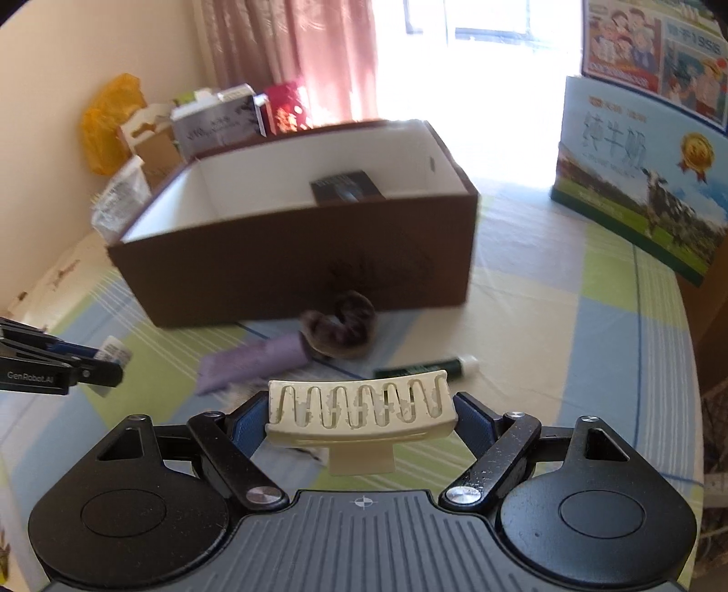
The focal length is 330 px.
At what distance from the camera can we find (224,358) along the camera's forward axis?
291 millimetres

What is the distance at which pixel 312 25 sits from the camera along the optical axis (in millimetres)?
1093

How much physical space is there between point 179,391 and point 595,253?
490 mm

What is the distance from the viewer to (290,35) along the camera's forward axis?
3.753 feet

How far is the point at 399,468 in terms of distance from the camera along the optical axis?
0.218 m

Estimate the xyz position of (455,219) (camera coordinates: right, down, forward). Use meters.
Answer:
(0.070, -0.073, 0.246)

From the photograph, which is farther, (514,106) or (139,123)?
(514,106)

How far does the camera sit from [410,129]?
1.334 feet

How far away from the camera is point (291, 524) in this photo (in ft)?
0.162

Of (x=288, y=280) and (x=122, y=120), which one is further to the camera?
(x=122, y=120)

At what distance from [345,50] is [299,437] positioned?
157.1cm

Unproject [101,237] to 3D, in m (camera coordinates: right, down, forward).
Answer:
(-1.226, -0.359, 1.212)

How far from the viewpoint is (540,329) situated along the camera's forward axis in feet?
0.931

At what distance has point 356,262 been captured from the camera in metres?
0.277

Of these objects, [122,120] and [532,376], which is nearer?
[532,376]

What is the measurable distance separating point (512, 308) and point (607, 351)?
0.105m

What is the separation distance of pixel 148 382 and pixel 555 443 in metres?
0.343
